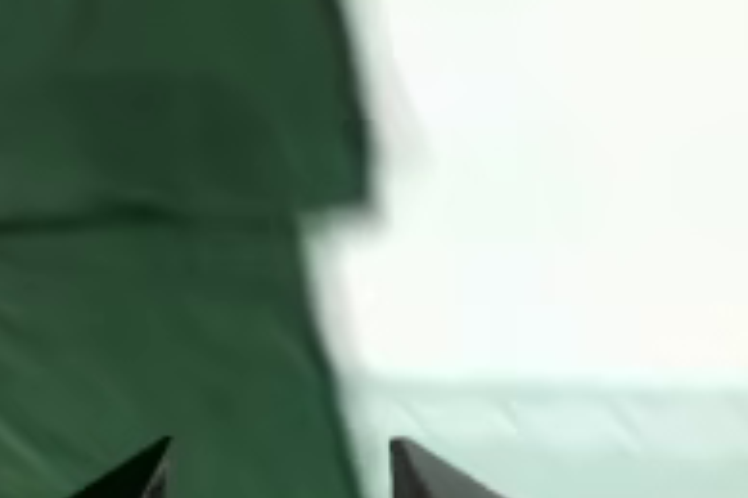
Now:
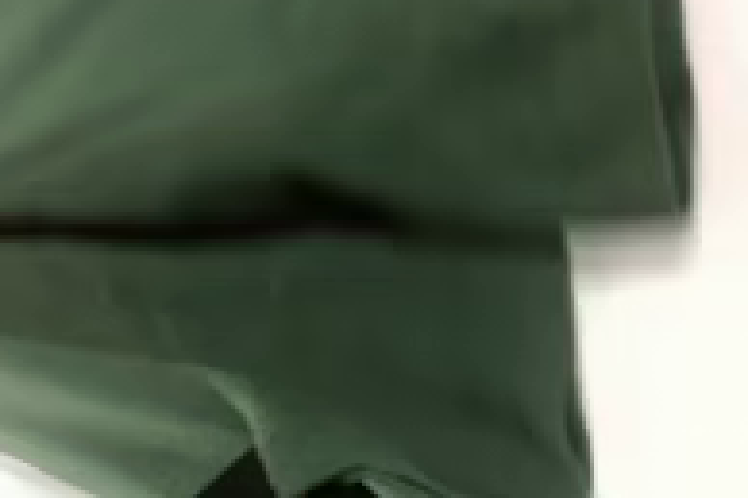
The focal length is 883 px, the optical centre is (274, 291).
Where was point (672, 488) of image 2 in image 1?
[398, 354]
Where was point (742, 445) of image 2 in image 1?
[434, 320]
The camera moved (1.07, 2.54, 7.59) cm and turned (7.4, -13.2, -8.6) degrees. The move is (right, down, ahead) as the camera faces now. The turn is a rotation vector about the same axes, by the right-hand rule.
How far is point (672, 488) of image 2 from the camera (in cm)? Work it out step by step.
Same point in image 1: (398, 354)
Lens distortion: small
Without the rotation = (398, 354) rotated by (-7.4, 13.2, 8.6) degrees = (600, 514)
Shift in x = 600 - 672 = -72 px
Pixels from centre = 600 - 274 = 326 px
Depth = (focal length * move right - pixels from centre * move ahead) / shift = (883 * 1.07 - 326 * 7.59) / (-72) = (944.81 - 2474.34) / (-72) = -1529.53 / (-72) = 21.2 cm
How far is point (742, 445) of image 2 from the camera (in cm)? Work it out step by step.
Same point in image 1: (434, 320)
Lens distortion: small
Without the rotation = (434, 320) rotated by (-7.4, 13.2, 8.6) degrees = (645, 484)
Shift in x = 645 - 742 = -97 px
Pixels from centre = 645 - 274 = 371 px
Depth = (focal length * move right - pixels from centre * move ahead) / shift = (883 * 1.07 - 371 * 7.59) / (-97) = (944.81 - 2815.89) / (-97) = -1871.08 / (-97) = 19.3 cm
